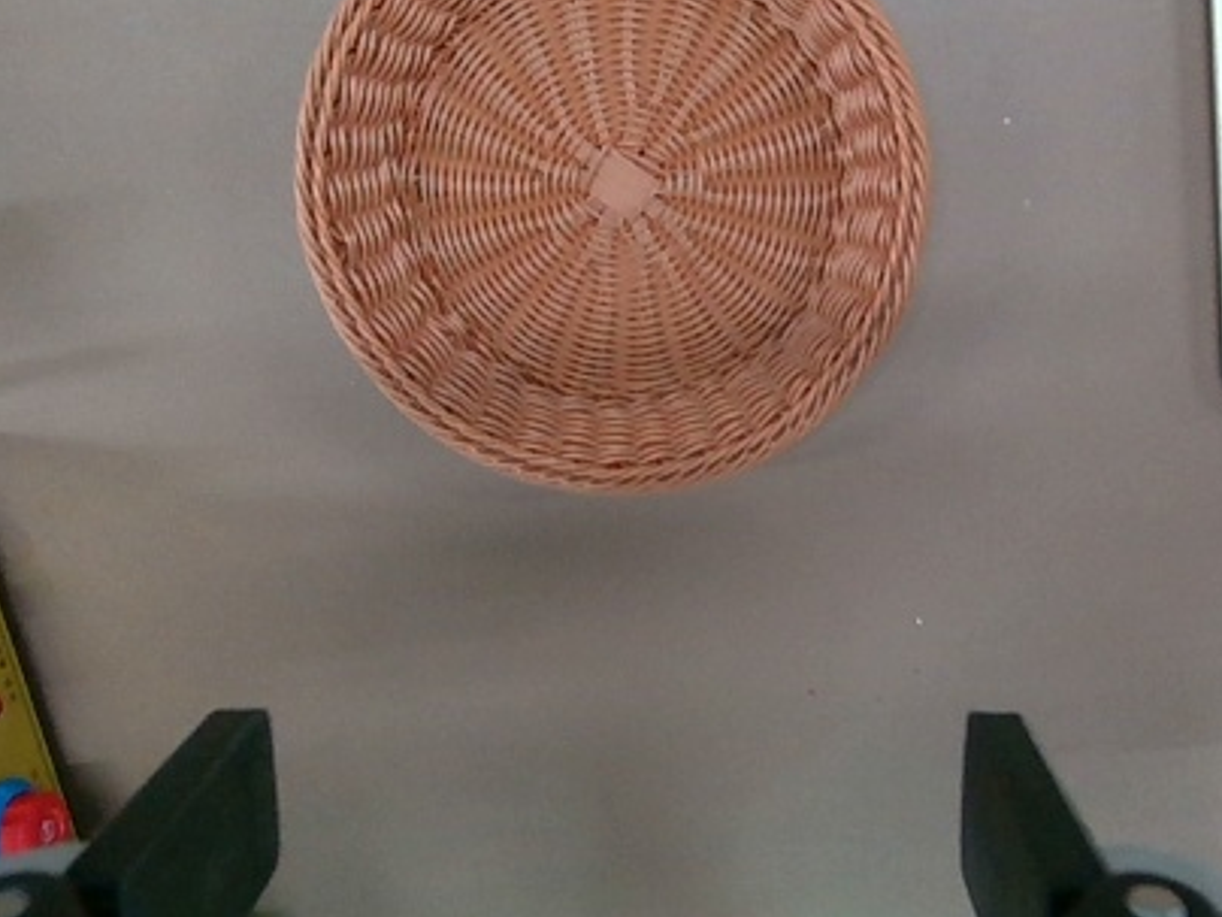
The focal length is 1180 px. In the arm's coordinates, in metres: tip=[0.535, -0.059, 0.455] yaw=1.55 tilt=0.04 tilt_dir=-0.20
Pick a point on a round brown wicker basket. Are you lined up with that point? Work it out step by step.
Round brown wicker basket: pixel (618, 158)
Spot straight below the gripper: (692, 284)
Error right in the picture ≈ -0.036 m
Error up in the picture ≈ 0.063 m
Picture right, in the arm's axes = (cos(yaw), sin(yaw)) = (cos(1.55), sin(1.55)) = (0.021, 1.000)
Picture up, in the arm's axes = (-sin(yaw), cos(yaw)) = (-1.000, 0.021)
Move = error right * picture right + error up * picture up = -0.036 * (0.021, 1.000) + 0.063 * (-1.000, 0.021) = (-0.064, -0.035) m
New position = tip + move = (0.535, -0.059) + (-0.064, -0.035) = (0.471, -0.094) m
Length of the move = sqrt((-0.064)^2 + (-0.035)^2) = 0.073 m
Lined up (within 0.02 m)? 0.073 >= 0.02, so no
